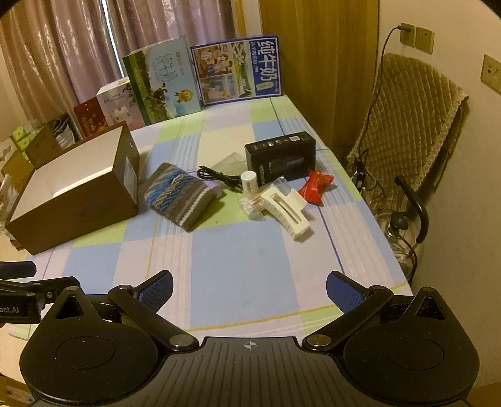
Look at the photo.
* **the black product box grasp width (mm):** 85
* **straight-line distance the red snack packet @ (319, 181) to the knitted pouch @ (176, 194) (mm):** 265
